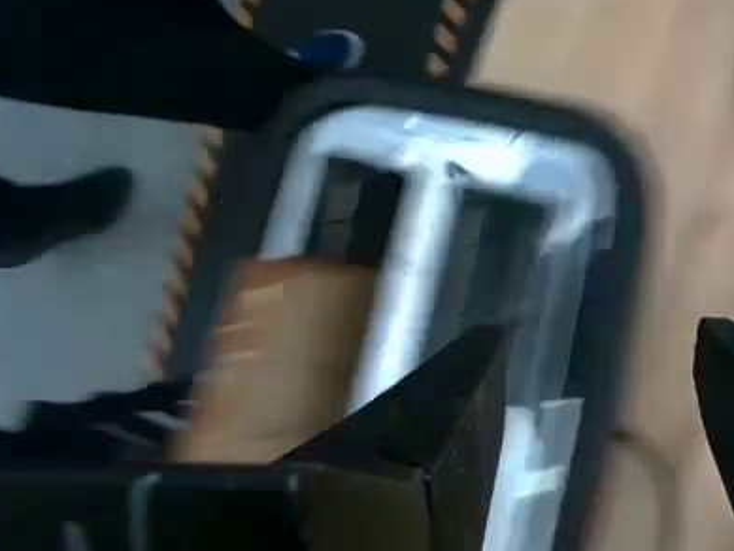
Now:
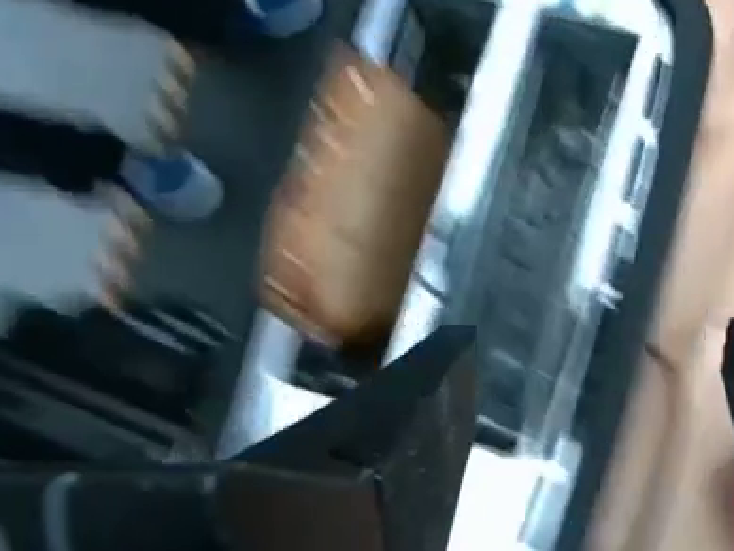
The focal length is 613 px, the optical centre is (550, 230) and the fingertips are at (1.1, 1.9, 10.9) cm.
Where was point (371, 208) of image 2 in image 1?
[299, 390]
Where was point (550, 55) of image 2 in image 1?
[484, 212]
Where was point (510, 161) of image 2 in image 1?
[441, 320]
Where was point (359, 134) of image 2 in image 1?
[272, 331]
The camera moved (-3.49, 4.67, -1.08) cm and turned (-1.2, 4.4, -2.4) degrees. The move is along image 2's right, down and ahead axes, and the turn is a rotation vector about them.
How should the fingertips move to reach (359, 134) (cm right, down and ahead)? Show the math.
Same point in image 1: (272, 331)
Lens distortion: small
With the camera's turn undone = (272, 331) rotated by (1.2, -4.4, 2.4) degrees = (210, 308)
Parallax in y = 308 - 134 = 174 px
Pixels from centre = 308 - 230 = 78 px
Depth = (focal length * move down - pixels from centre * move ahead) / parallax = (613 * 4.67 - 78 * (-1.08)) / 174 = (2862.71 - (-84.24)) / 174 = 2946.95 / 174 = 16.9 cm
Right of the camera = (x - centre x) * depth / focal length = (359 - 550) * 16.9 / 613 = -5.3 cm
Down from the camera = (y - centre y) * depth / focal length = (134 - 230) * 16.9 / 613 = -2.6 cm
From the fingertips = (right, down, depth) - fingertips = (-5.3, -2.6, 16.9) - (1.1, 1.9, 10.9) = (-6.4, -4.5, 6.0) cm
Is that point where the fingertips would close? no
